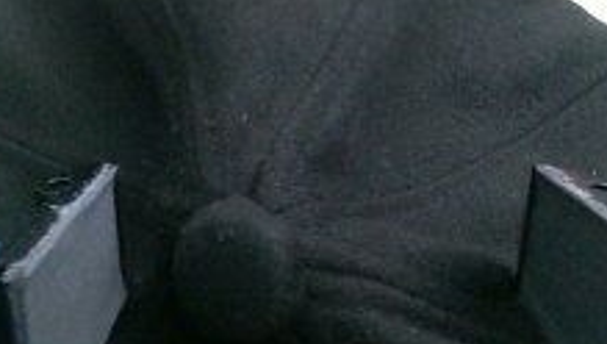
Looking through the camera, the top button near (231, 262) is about 8 cm away.
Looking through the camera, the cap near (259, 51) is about 10 cm away.
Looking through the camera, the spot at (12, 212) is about 10 cm away.
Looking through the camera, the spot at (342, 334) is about 8 cm away.
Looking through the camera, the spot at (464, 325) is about 9 cm away.
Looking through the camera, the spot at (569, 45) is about 15 cm away.
